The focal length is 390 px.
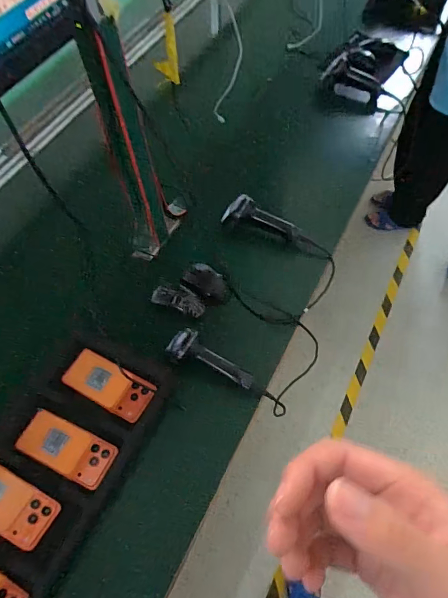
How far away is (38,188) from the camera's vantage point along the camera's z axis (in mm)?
1130

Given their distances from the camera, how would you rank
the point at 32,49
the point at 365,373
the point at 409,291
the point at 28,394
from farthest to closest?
the point at 409,291 > the point at 365,373 > the point at 28,394 > the point at 32,49

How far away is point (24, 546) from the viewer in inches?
23.06

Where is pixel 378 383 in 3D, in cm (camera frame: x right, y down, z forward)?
(60.3, 33.2, 147.8)

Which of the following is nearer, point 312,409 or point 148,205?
point 148,205

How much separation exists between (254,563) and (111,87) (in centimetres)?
129.3

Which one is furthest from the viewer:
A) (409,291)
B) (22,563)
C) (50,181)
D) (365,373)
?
(409,291)

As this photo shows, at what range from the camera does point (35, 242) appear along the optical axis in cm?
121.3

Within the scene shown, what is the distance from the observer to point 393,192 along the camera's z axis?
1.82 meters

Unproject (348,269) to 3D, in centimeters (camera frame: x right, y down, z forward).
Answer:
(56.0, -12.8, 175.8)

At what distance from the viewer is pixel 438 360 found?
1480 millimetres

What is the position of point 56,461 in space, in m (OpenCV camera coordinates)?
(-0.281, 0.275, 0.650)

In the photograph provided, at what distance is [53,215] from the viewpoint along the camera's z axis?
121.7cm

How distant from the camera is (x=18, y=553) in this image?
58.0 cm

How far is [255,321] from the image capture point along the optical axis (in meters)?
0.79

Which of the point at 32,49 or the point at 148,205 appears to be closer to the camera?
the point at 32,49

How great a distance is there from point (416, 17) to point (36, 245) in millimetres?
1366

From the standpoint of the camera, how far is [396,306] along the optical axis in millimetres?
1658

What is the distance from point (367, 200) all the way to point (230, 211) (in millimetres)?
1216

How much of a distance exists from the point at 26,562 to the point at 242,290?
59.5cm

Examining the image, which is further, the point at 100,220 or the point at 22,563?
the point at 100,220

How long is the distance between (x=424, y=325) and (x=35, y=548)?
1.53 metres

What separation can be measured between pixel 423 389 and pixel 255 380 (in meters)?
1.03
